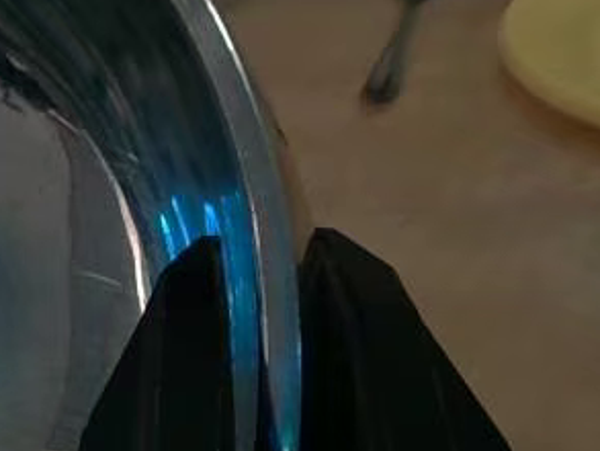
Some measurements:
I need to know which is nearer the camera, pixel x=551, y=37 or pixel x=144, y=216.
Pixel x=144, y=216.
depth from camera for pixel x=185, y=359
Roughly 7.4cm.
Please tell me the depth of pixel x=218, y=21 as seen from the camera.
Roughly 8.3cm.
